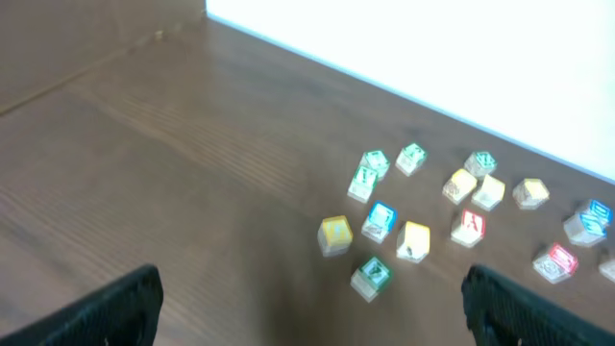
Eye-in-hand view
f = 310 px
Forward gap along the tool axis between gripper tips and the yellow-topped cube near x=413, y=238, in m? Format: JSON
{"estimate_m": 0.228}
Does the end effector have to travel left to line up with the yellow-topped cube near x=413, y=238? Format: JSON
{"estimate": false}
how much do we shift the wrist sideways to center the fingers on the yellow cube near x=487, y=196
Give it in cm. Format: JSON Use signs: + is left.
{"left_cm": -25.6}
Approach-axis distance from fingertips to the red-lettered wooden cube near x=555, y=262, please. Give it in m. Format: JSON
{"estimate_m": 0.227}
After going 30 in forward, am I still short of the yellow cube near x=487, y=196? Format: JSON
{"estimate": false}
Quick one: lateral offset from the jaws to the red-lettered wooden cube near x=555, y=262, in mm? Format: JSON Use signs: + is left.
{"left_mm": -308}
